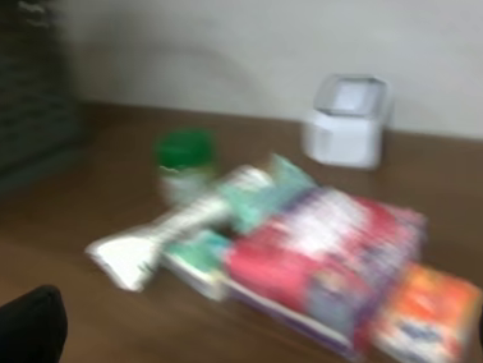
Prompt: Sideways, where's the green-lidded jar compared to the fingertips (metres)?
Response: left by 0.094

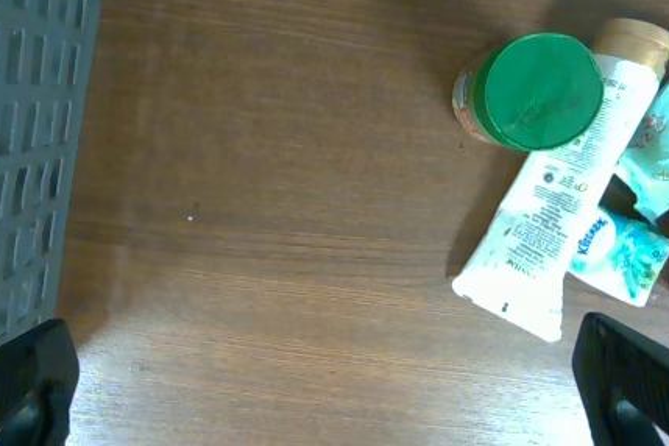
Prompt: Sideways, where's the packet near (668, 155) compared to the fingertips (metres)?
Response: right by 0.216

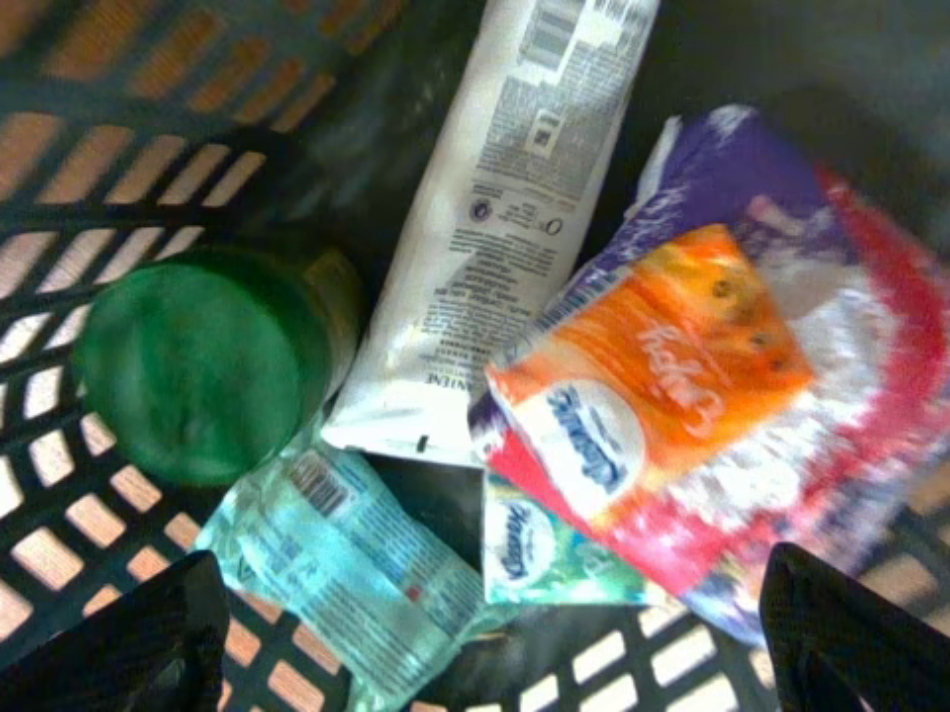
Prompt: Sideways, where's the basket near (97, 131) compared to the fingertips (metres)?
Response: left by 0.099

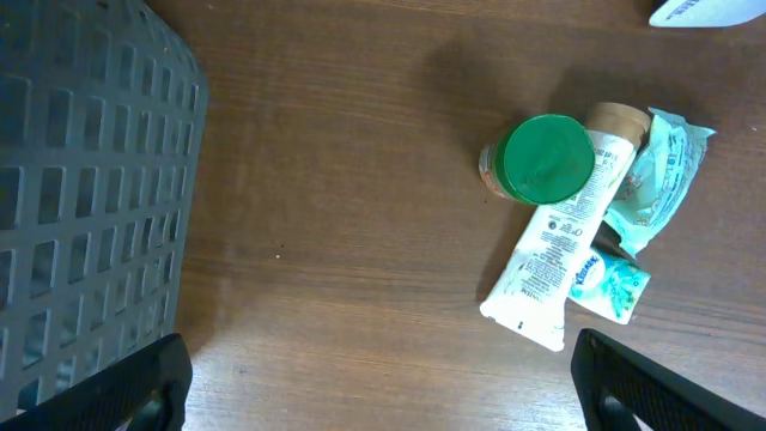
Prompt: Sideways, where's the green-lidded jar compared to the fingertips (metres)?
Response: right by 0.108

